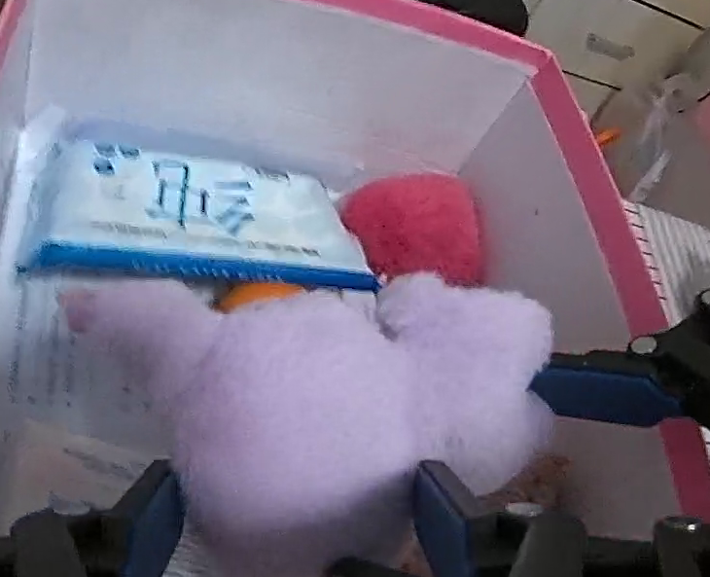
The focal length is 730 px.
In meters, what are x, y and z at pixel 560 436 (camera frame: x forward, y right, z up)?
(0.248, 0.074, -0.052)

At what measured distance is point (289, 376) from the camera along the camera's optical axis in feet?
0.47

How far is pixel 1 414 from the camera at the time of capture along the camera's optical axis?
0.721 ft

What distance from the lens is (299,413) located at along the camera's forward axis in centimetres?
14.0

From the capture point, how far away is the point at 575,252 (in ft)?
0.84

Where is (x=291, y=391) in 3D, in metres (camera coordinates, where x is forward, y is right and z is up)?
(0.142, -0.012, -0.020)

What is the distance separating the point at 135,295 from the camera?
0.15m

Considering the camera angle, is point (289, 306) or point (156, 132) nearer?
point (289, 306)

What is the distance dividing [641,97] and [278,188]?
44.56 inches

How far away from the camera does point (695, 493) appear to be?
0.19 metres

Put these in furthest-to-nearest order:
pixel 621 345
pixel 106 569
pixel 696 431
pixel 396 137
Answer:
pixel 396 137 > pixel 621 345 > pixel 696 431 > pixel 106 569

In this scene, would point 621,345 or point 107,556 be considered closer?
point 107,556

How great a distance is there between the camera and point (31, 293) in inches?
9.84

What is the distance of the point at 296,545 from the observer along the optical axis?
136mm

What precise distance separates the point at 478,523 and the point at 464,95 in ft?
0.72

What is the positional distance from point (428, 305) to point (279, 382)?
0.170ft

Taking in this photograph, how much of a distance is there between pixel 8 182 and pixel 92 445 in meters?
0.11

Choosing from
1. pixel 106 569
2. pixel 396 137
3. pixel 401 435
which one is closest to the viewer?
pixel 106 569

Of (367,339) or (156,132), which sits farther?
(156,132)

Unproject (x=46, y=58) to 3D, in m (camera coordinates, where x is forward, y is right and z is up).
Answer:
(0.250, -0.116, 0.089)

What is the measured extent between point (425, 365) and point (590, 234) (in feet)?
0.37

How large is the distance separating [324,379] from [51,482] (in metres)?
0.11

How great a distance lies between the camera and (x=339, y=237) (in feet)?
0.94
